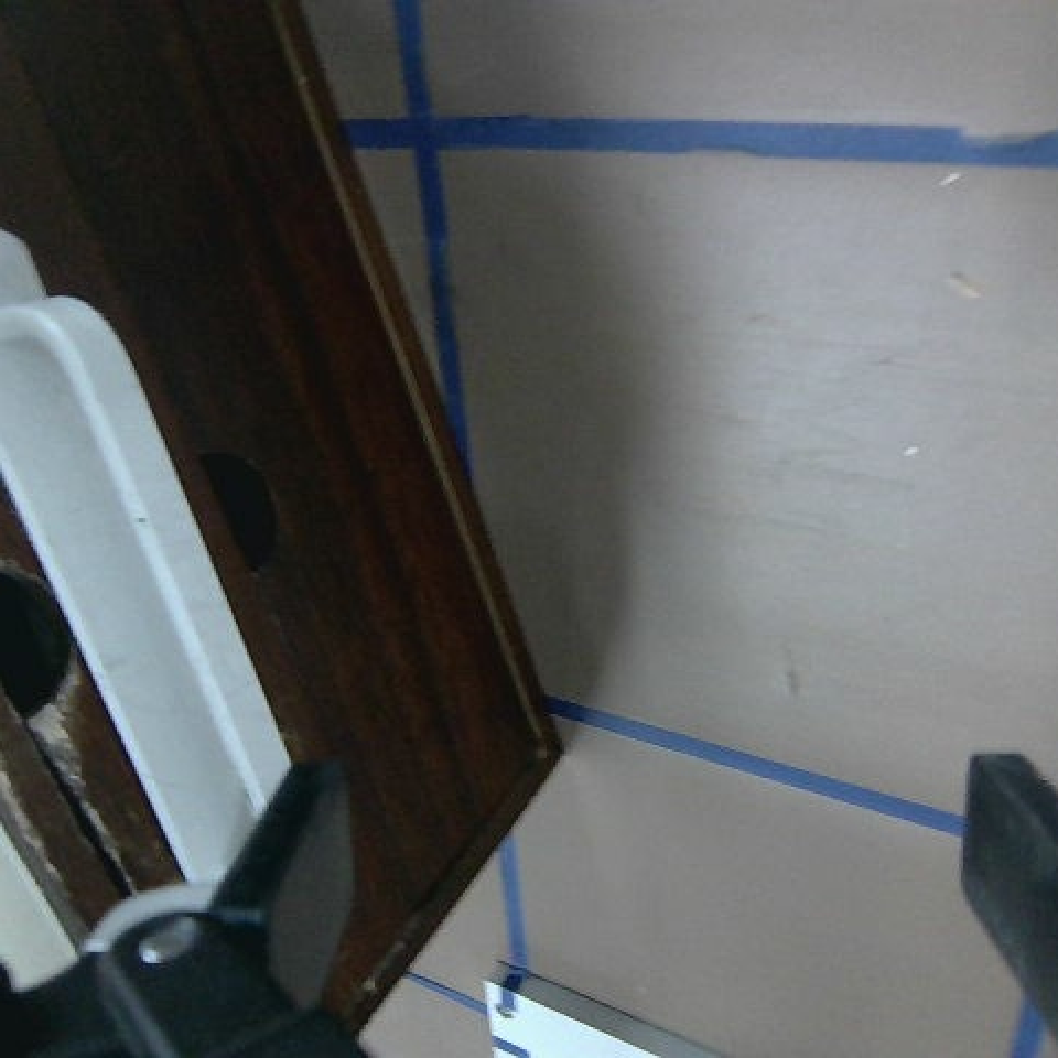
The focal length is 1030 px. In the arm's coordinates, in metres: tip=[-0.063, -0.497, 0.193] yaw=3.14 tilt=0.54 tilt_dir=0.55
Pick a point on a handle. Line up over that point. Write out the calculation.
Handle: pixel (45, 373)
Going straight down, the gripper lands at: (924, 380)
Error right in the image ~ -0.176 m
Error up in the image ~ 0.030 m
Image right, in the arm's axes = (cos(yaw), sin(yaw)) = (cos(3.14), sin(3.14)) = (-1.000, 0.002)
Image up, in the arm's axes = (-sin(yaw), cos(yaw)) = (-0.002, -1.000)
Move = error right * image right + error up * image up = -0.176 * (-1.000, 0.002) + 0.030 * (-0.002, -1.000) = (0.176, -0.030) m
Goal = tip + move = (-0.063, -0.497) + (0.176, -0.030) = (0.113, -0.527) m
Length of the move = sqrt(0.176**2 + (-0.030)**2) = 0.179 m
Lined up before the move (within 0.02 m)? 0.179 >= 0.02, so no
